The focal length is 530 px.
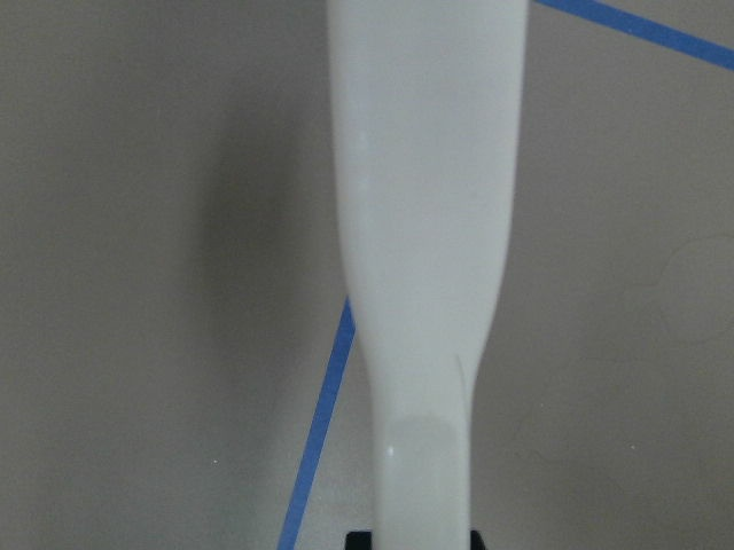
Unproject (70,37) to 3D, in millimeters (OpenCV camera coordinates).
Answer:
(-145, -115, 257)

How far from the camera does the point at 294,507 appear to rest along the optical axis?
1.055 ft

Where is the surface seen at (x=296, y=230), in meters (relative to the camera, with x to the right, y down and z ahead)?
(-0.039, -0.023, 0.288)

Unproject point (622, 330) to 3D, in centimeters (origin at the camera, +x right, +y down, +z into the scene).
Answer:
(15.4, 3.5, 32.3)

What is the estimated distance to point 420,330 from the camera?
0.11 meters

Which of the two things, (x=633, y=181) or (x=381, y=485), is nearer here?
(x=381, y=485)

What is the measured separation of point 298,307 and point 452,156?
7.84 inches

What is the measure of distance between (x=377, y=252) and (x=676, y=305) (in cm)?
28.2

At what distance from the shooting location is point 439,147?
0.361 feet

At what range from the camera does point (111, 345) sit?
29.0 cm

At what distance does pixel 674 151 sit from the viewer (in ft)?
0.99

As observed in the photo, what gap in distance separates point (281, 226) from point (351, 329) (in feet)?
0.23

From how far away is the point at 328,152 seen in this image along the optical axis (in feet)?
0.92

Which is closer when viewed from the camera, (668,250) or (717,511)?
(668,250)

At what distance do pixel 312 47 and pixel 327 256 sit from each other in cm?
10.8

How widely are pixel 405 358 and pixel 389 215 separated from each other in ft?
0.10

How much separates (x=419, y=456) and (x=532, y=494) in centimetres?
26.6

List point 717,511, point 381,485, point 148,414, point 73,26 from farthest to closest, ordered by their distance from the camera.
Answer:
point 717,511 → point 148,414 → point 73,26 → point 381,485

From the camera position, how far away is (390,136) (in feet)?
0.36

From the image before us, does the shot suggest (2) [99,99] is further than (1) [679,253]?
No

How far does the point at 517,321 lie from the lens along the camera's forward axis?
313 millimetres

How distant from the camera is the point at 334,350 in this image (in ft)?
1.00

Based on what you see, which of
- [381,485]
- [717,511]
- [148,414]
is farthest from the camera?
[717,511]
